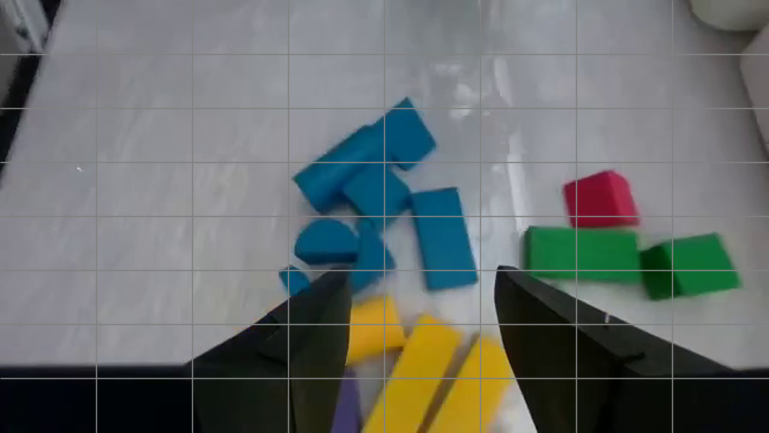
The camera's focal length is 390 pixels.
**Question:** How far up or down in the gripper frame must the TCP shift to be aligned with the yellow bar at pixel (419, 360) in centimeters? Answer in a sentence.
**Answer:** Offset is 9.2 centimeters down.

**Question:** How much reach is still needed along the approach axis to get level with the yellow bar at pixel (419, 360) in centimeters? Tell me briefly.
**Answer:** About 7.5 centimeters along the axis.

